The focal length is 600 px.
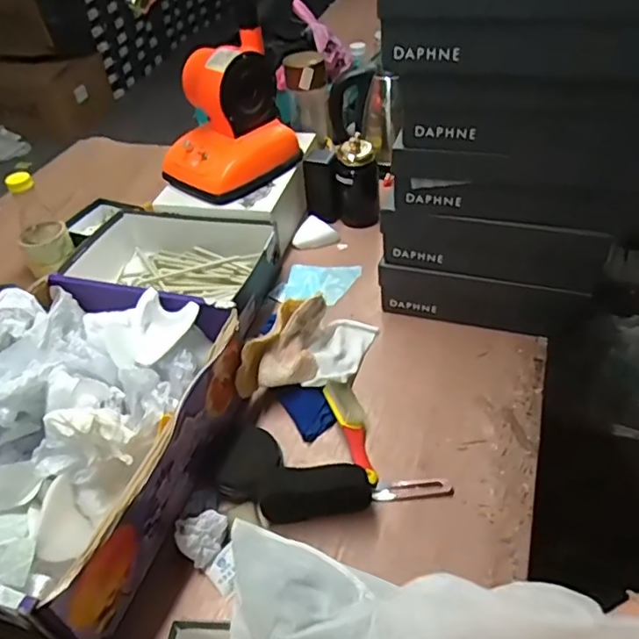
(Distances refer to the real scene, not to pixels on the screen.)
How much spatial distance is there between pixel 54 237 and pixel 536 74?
80.8 centimetres

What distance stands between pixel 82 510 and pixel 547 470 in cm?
87.5

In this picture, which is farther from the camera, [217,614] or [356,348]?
[356,348]

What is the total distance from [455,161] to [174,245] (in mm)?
546

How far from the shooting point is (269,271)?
0.972 m

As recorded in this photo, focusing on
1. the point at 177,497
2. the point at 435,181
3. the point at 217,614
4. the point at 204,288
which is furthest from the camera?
the point at 204,288

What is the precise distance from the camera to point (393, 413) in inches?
31.40

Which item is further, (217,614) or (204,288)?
(204,288)

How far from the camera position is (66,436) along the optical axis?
65.5 cm

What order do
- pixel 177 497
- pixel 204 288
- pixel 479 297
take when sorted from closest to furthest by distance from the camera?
1. pixel 177 497
2. pixel 479 297
3. pixel 204 288

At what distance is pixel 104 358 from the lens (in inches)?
28.47

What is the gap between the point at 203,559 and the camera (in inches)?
25.71

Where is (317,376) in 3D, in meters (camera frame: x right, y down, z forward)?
(-0.003, 0.078, 0.808)

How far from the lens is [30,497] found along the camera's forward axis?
2.200ft

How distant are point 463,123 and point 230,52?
448 millimetres

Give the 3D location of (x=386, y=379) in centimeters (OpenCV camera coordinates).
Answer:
(9.5, 8.5, 84.3)

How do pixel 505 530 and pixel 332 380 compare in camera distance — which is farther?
pixel 332 380

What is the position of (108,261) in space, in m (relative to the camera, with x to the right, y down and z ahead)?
(-0.369, -0.102, 1.045)

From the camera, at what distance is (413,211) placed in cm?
80.3

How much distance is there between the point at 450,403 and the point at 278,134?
556 mm

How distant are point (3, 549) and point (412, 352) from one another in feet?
1.855

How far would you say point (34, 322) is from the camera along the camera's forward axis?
2.513ft

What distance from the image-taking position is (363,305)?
94.8 centimetres
